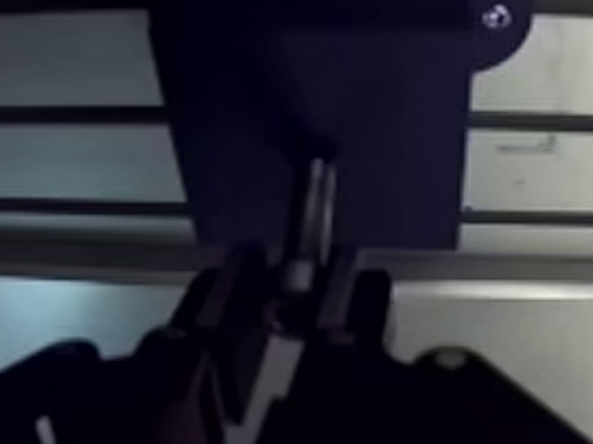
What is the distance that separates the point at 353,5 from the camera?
0.19 m

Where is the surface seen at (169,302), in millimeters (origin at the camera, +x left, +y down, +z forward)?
(56, 35, 362)

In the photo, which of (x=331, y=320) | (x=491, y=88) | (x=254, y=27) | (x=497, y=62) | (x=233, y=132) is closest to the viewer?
(x=331, y=320)

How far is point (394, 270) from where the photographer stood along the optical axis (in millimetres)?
342

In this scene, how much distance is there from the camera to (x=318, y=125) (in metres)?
0.20

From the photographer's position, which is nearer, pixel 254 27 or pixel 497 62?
pixel 254 27

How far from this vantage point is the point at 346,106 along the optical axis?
197 millimetres

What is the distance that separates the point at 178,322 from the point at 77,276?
0.708 ft

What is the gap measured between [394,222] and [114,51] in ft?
0.40

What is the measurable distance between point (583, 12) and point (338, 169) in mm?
102

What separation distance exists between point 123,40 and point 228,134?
0.09 metres

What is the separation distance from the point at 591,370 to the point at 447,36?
0.25 meters

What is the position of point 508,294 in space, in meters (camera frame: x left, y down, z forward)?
(-0.087, 0.030, 0.337)

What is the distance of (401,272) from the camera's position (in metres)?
0.34

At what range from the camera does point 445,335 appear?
1.199ft

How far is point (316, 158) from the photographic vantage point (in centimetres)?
20.2

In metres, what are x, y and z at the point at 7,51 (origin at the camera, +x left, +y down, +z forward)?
(0.105, -0.059, 0.285)

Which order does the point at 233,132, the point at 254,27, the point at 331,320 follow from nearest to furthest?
the point at 331,320
the point at 254,27
the point at 233,132

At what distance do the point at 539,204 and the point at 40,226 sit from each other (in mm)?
211

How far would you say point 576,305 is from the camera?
0.34 metres

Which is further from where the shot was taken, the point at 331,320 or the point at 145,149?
the point at 145,149

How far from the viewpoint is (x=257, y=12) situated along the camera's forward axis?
189 mm

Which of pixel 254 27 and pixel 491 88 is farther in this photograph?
pixel 491 88
